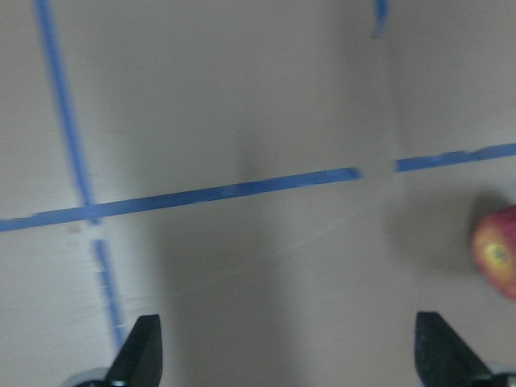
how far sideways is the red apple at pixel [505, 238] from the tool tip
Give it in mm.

164 mm right.

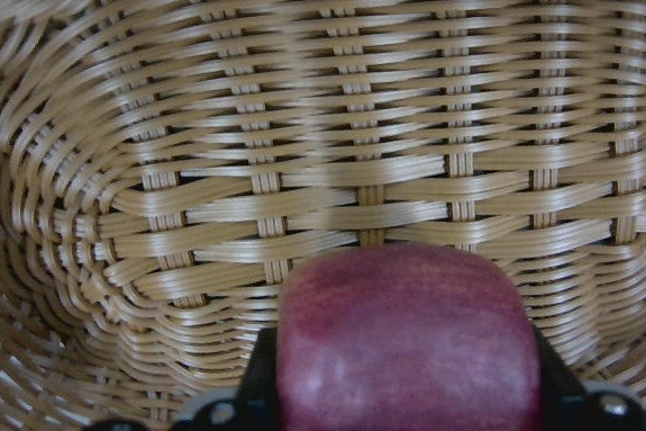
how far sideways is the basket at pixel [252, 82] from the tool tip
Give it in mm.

43 mm left.

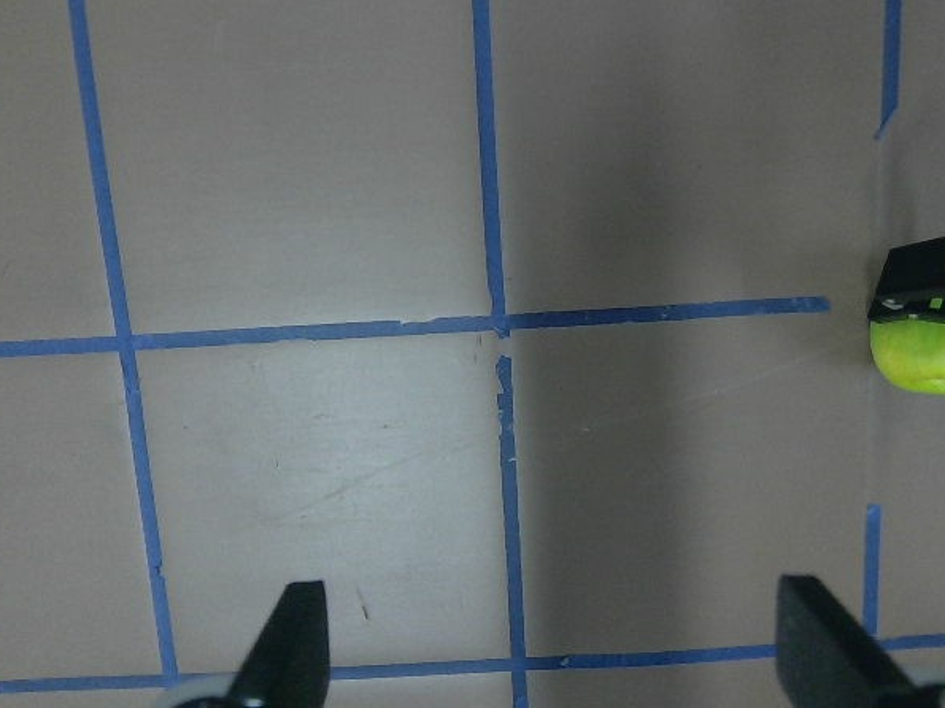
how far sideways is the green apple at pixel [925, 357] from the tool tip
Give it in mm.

225 mm right.

